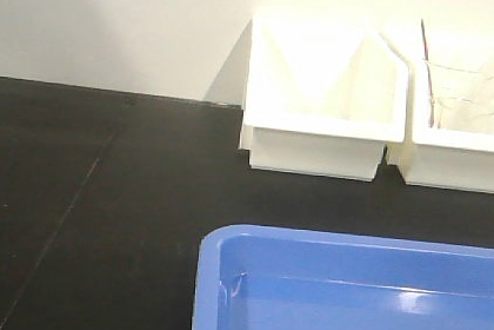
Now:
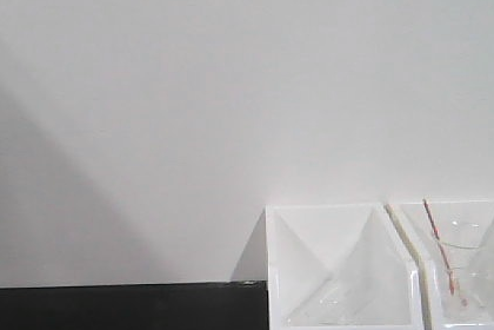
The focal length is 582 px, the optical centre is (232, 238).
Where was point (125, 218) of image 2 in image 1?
[98, 6]
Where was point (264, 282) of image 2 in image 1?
[239, 104]
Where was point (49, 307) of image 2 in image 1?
[5, 90]
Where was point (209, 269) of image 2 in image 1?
[183, 82]
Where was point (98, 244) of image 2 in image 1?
[65, 33]
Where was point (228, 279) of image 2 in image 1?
[201, 98]
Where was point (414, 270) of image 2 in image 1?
[403, 69]
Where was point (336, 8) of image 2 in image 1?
out of view
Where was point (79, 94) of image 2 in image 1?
out of view
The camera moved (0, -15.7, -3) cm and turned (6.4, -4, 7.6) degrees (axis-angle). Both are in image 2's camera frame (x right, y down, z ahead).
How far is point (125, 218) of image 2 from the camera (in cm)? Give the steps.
Same point in image 1: (98, 6)
Lens distortion: small
Without the rotation = (98, 6) rotated by (-6.4, 4, -7.6) degrees = (120, 97)
Disparity in y = 97 - 218 = -121 px
Pixels from centre = 97 - 238 = -141 px
Depth = (focal length * move down - pixels from centre * move ahead) / disparity = (582 * (-15.7) - (-141) * (-3)) / (-121) = (-9137.4 - 423) / (-121) = -9560.4 / (-121) = 79.0 cm
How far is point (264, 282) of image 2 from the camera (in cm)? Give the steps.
Same point in image 1: (239, 104)
Lens distortion: small
Without the rotation = (239, 104) rotated by (-6.4, 4, -7.6) degrees = (266, 168)
Disparity in y = 168 - 282 = -114 px
Pixels from centre = 168 - 238 = -70 px
Depth = (focal length * move down - pixels from centre * move ahead) / disparity = (582 * (-15.7) - (-70) * (-3)) / (-114) = (-9137.4 - 210) / (-114) = -9347.4 / (-114) = 82.0 cm
